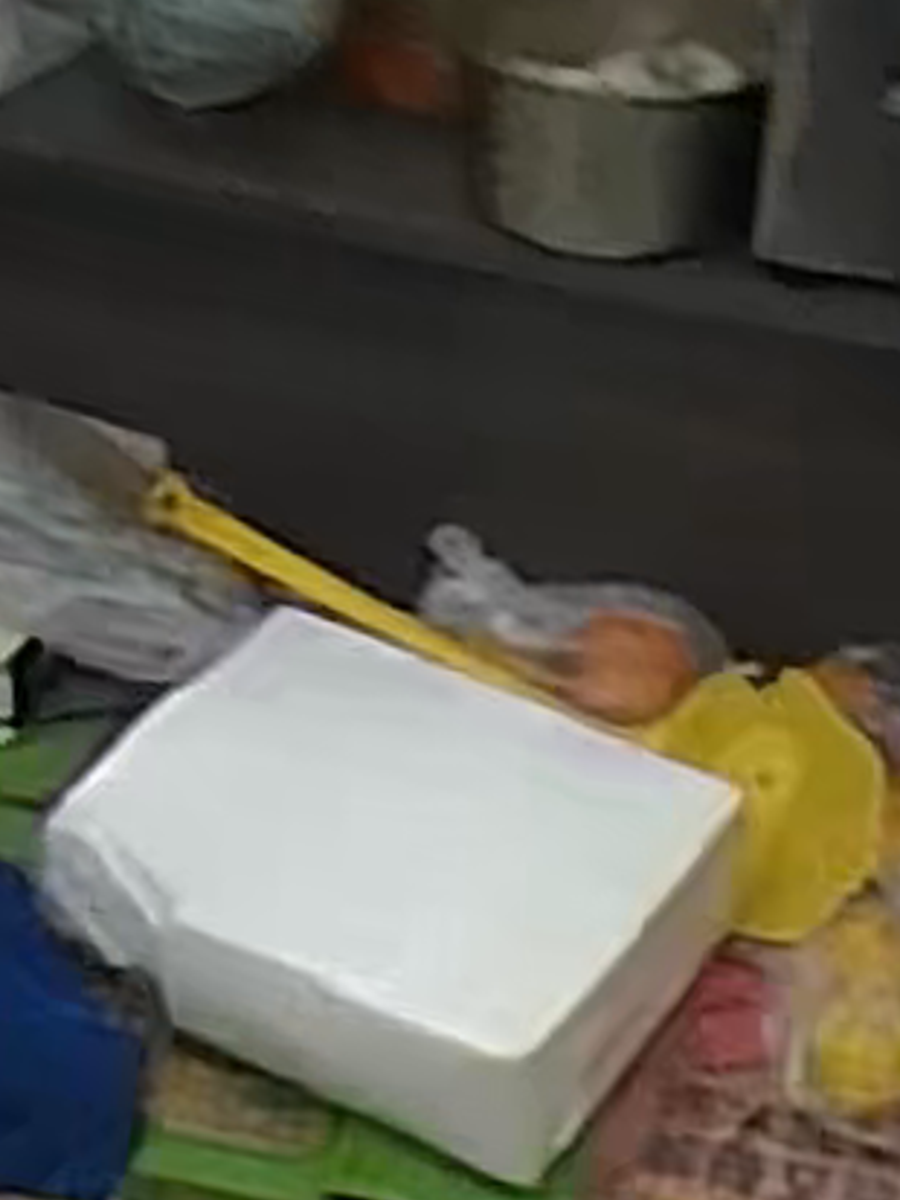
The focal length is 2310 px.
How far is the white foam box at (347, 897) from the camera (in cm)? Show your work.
Endpoints: (99, 756), (669, 1017)
Physical size ~ 29.5 cm
Size in the image = sqrt((669 - 99)**2 + (1017 - 756)**2) = 627 px
Distance = focal length * physical size / size in the image = 2310 * 29.5 / 627 = 108.7 cm
